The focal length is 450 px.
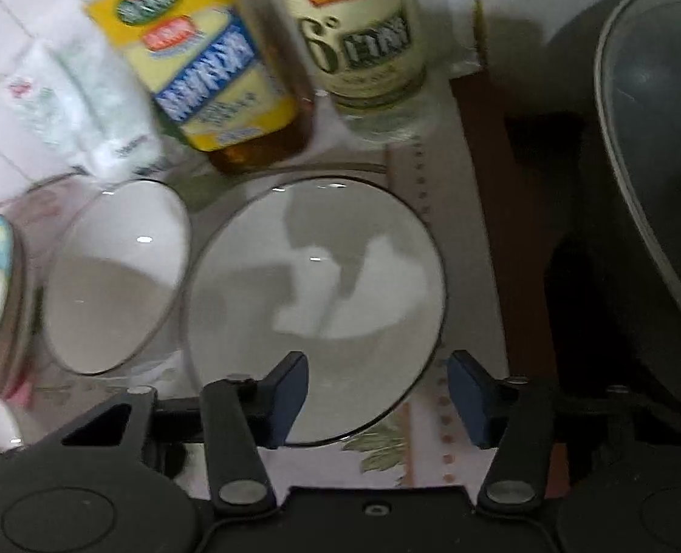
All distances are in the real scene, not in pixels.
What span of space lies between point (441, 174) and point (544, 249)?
74 mm

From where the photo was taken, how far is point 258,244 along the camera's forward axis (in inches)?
8.39

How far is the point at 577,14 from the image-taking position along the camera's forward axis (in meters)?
0.23

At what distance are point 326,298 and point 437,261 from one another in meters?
0.06

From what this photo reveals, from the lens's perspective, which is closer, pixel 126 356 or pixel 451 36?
pixel 126 356

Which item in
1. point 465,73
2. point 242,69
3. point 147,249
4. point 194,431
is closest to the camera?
point 194,431

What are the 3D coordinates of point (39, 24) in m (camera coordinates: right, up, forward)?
(-0.218, 0.173, 0.230)

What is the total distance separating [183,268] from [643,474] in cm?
20.0

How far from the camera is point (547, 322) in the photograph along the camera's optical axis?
199mm

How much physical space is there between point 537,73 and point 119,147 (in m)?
0.30

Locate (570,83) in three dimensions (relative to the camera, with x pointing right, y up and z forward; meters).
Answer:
(0.166, 0.141, 0.279)

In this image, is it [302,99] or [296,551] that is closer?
[296,551]

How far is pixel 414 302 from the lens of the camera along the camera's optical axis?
17.5cm

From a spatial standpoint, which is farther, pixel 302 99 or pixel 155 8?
pixel 302 99

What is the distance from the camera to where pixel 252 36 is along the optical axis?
0.685ft

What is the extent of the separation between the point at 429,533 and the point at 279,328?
0.17 metres

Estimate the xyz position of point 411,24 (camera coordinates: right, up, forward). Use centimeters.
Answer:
(3.4, 12.7, 20.2)

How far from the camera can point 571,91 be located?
11.19 inches

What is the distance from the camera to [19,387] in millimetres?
298

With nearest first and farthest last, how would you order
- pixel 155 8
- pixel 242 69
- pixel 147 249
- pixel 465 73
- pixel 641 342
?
pixel 641 342
pixel 155 8
pixel 242 69
pixel 147 249
pixel 465 73

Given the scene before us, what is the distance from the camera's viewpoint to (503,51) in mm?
263

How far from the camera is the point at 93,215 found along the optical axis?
10.05 inches

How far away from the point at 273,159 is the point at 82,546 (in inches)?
10.46
